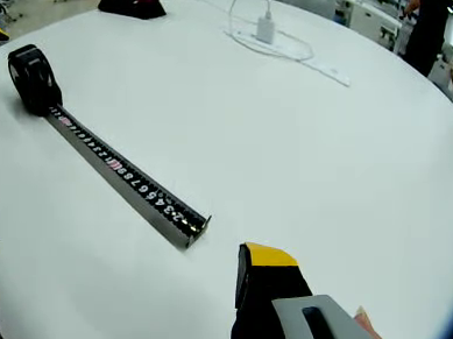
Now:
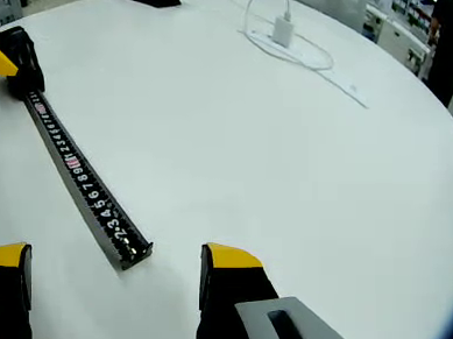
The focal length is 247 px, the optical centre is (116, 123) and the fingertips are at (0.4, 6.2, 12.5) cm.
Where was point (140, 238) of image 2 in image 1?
[197, 216]
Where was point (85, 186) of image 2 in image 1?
[133, 183]
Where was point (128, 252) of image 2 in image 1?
[190, 230]
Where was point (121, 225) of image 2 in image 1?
[176, 209]
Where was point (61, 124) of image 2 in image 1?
[90, 132]
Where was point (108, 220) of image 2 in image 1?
[164, 207]
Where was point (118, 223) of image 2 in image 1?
[173, 208]
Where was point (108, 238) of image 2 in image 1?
[169, 222]
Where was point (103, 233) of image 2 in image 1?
[163, 219]
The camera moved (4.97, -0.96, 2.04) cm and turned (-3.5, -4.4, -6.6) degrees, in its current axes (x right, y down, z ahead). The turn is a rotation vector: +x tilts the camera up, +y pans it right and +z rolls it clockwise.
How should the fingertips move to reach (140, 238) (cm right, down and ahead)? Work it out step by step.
Same point in image 1: (197, 216)
Lens distortion: too large to triangulate
Depth by eye ≈ 15.3 cm
Right of the camera ≈ 1.6 cm
Down from the camera ≈ 7.8 cm
From the fingertips = (right, down, depth) - fingertips = (1.6, 7.8, 15.3) - (0.4, 6.2, 12.5) = (1.2, 1.6, 2.8) cm
Would closing now pinch that exact spot? no
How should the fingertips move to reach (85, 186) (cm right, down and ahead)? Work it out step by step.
Same point in image 1: (133, 183)
Lens distortion: small
Corrected for the turn = (133, 183) rotated by (3.5, 4.4, 6.6) degrees = (146, 170)
Shift in x = 146 - 85 = 61 px
Pixels from centre = 146 - 116 = 30 px
Depth = (focal length × move right - pixels from centre × move ahead) / shift = (247 × 4.97 - 30 × 2.04) / 61 = (1227.59 - 61.2) / 61 = 1166.39 / 61 = 19.1 cm
Right of the camera ≈ -2.5 cm
Down from the camera ≈ 5.1 cm
From the fingertips = (right, down, depth) - fingertips = (-2.5, 5.1, 19.1) - (0.4, 6.2, 12.5) = (-2.9, -1.1, 6.6) cm
Would closing now pinch that exact spot? no
